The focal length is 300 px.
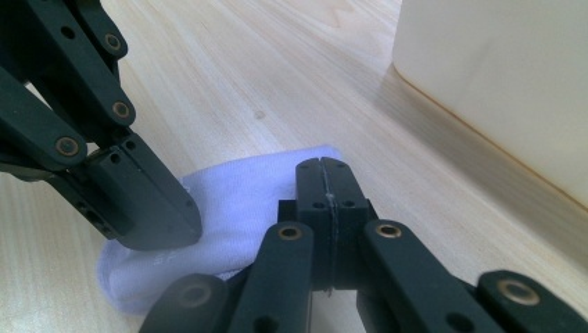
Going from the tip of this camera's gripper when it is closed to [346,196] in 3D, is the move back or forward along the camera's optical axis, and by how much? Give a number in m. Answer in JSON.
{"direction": "back", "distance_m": 0.031}

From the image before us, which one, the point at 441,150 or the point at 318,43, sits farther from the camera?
the point at 318,43

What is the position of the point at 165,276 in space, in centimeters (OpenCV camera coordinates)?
(-3.7, 3.2, 8.7)

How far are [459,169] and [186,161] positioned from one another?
0.130 m

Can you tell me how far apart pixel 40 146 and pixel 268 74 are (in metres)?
0.130

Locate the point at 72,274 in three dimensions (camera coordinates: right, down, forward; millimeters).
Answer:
(-88, 43, 120)

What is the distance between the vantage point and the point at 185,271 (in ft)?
0.279

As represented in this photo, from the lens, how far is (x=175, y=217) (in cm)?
9.8

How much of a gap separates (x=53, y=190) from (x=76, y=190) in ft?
0.262

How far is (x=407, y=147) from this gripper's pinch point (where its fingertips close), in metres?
0.061

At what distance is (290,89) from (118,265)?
0.402ft

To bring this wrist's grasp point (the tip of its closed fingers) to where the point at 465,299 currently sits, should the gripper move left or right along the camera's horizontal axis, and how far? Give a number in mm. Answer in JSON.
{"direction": "right", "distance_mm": 20}

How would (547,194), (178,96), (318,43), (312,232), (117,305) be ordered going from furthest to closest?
(318,43), (178,96), (547,194), (117,305), (312,232)

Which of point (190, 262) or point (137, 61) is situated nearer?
point (190, 262)

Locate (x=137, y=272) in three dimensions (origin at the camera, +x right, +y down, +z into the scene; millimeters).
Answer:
(-46, 32, 90)

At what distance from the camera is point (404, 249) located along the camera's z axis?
6.3 centimetres

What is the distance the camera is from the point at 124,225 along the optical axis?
3.69 inches

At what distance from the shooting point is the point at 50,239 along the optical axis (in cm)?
12.8

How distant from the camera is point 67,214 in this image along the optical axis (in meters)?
0.134

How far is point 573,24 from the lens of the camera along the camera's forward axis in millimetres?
93

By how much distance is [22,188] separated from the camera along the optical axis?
143 mm

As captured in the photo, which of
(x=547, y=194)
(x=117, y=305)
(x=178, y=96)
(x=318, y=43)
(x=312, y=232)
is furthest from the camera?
(x=318, y=43)

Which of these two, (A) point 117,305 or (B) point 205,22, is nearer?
(A) point 117,305

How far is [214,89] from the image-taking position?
176mm

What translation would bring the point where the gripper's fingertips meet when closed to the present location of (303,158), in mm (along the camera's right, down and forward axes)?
(-5, -9, 2)

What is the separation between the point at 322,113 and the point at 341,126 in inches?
0.55

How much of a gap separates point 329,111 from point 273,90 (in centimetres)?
3.5
